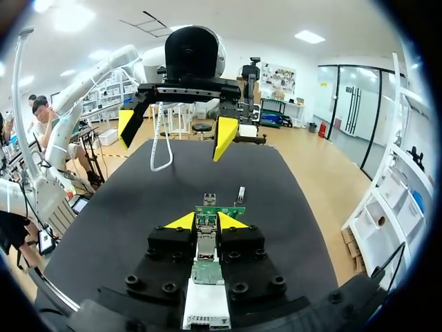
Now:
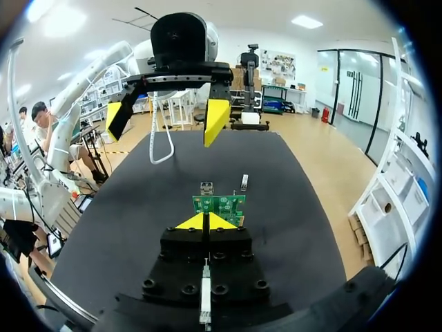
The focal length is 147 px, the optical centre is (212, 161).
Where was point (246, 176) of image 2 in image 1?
[243, 188]
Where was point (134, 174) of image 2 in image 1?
[132, 180]
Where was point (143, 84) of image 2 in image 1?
[153, 93]
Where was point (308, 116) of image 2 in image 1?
[305, 131]
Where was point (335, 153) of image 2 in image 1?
[331, 167]
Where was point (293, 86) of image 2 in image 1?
[291, 101]
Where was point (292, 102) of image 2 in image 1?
[290, 116]
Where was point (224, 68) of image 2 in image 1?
[233, 86]
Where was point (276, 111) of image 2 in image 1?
[274, 124]
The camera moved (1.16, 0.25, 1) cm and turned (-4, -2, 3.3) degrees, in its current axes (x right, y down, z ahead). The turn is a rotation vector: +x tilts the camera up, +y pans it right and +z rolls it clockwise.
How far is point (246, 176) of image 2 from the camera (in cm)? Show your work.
Match in image 1: (243, 188)
Lens distortion: small
Without the rotation = (243, 188) rotated by (4, 2, -3.3) degrees = (249, 176)
Disparity in x = 249 - 246 = 3 px, too small to triangulate
Depth ≈ 41.0 cm
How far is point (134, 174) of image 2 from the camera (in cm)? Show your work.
Match in image 1: (132, 180)
Lens distortion: too large to triangulate
Depth ≈ 44.9 cm
